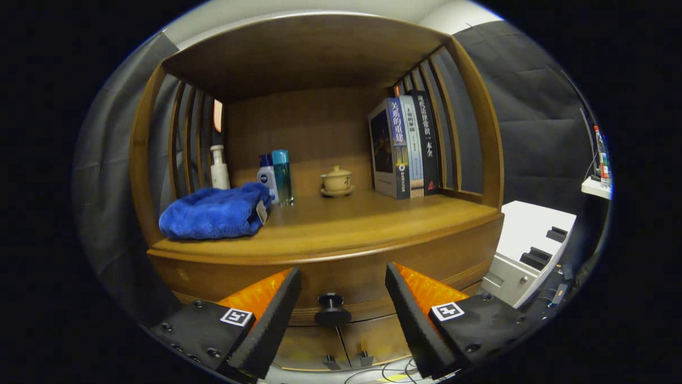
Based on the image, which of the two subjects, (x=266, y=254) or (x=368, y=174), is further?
(x=368, y=174)

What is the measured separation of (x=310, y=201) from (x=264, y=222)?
0.163 m

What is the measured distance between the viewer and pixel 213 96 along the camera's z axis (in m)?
0.369

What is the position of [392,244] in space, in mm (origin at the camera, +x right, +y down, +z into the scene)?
(57, 66, 193)

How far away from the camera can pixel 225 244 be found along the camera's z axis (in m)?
0.211

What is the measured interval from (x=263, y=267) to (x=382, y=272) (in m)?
0.133

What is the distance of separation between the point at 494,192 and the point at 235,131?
26.17 inches

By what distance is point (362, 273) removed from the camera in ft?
0.612

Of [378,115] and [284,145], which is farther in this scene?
[284,145]

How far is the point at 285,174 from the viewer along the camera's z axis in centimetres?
42.2

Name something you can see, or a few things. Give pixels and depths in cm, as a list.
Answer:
- white pump bottle (219, 168): 39.0 cm
- teal translucent bottle (282, 176): 42.1 cm
- brown wooden countertop (370, 221): 26.9 cm
- crumpled blue plush towel (213, 213): 21.7 cm
- wooden drawer (335, 284): 18.5 cm
- saucer (337, 194): 45.1 cm

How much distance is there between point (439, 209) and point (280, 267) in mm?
258

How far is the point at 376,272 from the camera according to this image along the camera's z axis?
7.43 inches

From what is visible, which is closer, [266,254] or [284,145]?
[266,254]

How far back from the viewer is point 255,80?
0.353 meters

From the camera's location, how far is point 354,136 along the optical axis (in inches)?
20.71

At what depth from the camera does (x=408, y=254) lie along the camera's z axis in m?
0.190

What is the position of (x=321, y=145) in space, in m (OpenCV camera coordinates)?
(-0.057, -0.153, 0.522)
